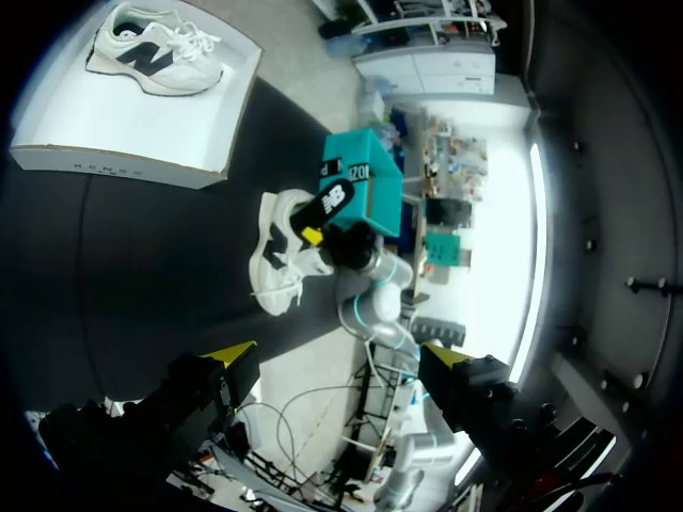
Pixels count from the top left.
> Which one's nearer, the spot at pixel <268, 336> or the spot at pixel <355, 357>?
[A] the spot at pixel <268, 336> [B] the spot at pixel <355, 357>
[A] the spot at pixel <268, 336>
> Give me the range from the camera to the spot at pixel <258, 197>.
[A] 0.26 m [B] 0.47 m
[B] 0.47 m
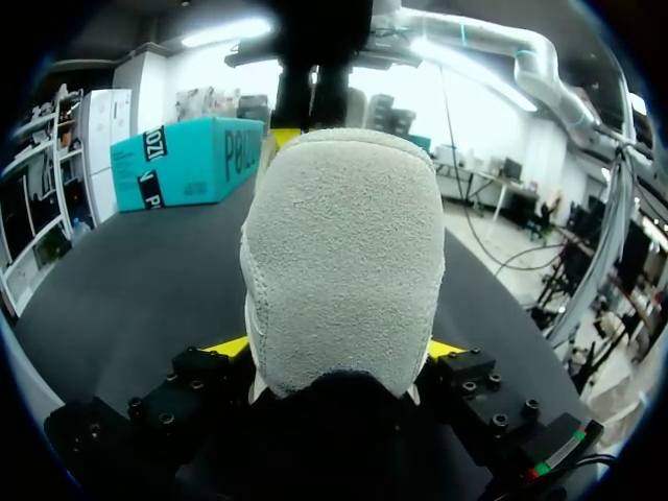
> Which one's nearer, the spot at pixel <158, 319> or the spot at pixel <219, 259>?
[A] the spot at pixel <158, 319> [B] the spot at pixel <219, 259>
[A] the spot at pixel <158, 319>
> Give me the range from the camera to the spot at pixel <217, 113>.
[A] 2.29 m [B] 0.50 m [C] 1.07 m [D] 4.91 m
[A] 2.29 m
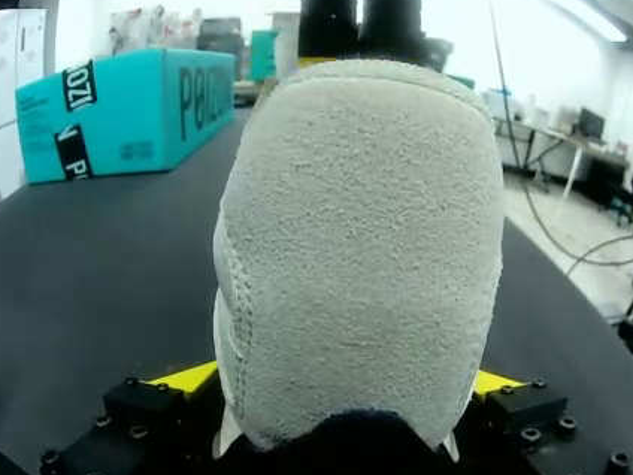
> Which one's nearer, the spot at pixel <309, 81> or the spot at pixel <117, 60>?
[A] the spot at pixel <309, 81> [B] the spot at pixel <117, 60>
[A] the spot at pixel <309, 81>
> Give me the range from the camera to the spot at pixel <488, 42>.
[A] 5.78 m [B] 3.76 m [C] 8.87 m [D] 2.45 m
[D] 2.45 m
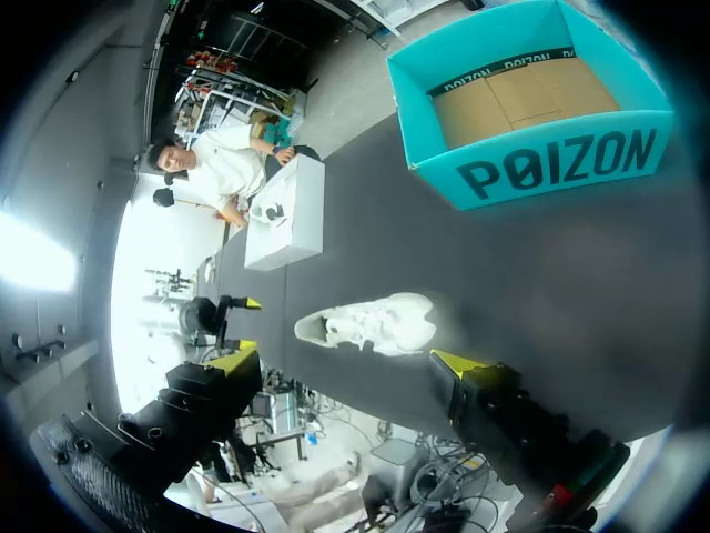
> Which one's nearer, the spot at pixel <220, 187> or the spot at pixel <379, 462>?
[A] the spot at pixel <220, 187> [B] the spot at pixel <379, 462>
[B] the spot at pixel <379, 462>
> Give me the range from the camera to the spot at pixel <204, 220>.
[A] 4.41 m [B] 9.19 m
[A] 4.41 m
